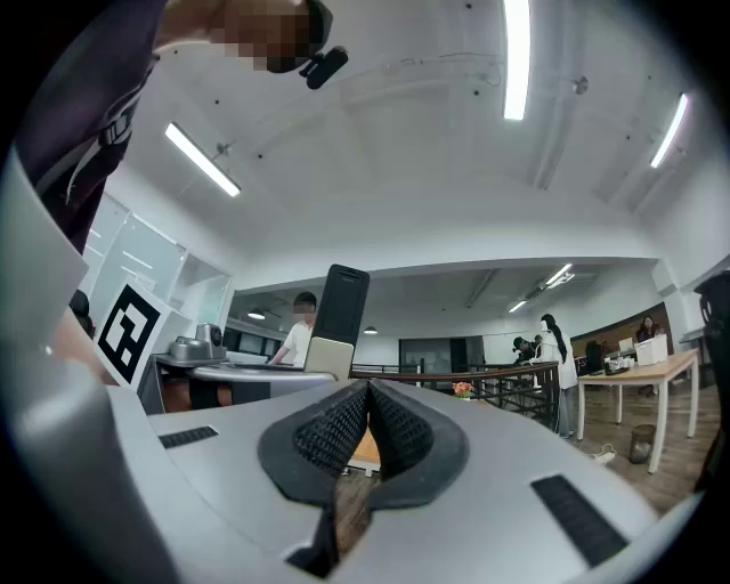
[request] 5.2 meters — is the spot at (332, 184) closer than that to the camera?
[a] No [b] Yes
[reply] [b] Yes
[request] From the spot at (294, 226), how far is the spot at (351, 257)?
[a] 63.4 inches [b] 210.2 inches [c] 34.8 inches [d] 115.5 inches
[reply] [a] 63.4 inches
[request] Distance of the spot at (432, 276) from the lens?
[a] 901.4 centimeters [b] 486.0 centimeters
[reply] [b] 486.0 centimeters
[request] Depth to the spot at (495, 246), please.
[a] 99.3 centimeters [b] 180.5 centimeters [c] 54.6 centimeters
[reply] [b] 180.5 centimeters
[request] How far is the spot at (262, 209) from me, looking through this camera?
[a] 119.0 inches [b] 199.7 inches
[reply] [a] 119.0 inches
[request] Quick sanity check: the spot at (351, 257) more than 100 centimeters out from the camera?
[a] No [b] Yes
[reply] [b] Yes
